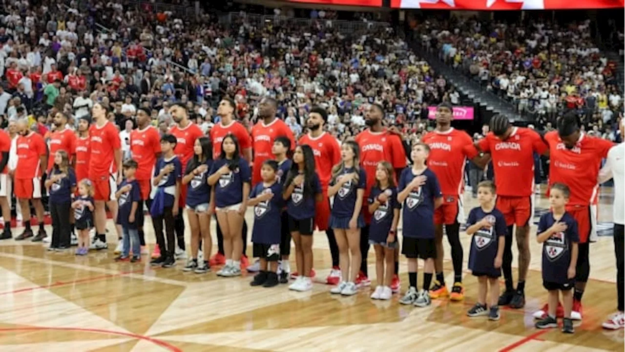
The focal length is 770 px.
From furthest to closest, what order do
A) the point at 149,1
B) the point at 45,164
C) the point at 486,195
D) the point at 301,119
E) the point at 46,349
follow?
the point at 149,1 → the point at 301,119 → the point at 45,164 → the point at 486,195 → the point at 46,349

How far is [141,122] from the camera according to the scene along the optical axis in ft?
29.1

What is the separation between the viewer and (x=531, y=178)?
21.6ft

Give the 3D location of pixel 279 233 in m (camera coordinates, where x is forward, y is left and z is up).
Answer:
(7.38, 0.32, -0.55)

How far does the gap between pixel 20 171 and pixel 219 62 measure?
1264cm

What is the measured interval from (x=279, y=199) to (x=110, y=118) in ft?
17.7

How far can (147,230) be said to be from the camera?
36.2ft

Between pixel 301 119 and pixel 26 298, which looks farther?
pixel 301 119

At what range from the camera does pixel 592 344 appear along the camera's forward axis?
5.59 meters

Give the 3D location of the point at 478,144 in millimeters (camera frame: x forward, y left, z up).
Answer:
(6902, -1490, 278)

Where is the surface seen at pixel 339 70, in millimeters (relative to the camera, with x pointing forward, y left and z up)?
(25781, -907, 3523)

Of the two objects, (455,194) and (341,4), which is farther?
(341,4)

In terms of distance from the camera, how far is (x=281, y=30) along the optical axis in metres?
28.0

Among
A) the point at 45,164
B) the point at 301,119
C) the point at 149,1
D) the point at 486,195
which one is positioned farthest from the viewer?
the point at 149,1

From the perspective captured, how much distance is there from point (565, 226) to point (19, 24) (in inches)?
614

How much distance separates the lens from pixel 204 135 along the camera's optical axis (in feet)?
29.5

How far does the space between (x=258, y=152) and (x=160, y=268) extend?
1.68m

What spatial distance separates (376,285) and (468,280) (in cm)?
112

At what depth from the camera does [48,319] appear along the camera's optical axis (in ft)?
20.3

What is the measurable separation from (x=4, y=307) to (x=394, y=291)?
3.46 metres

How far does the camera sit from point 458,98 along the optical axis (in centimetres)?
2583

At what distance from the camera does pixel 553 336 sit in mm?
5781

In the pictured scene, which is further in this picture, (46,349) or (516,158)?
(516,158)
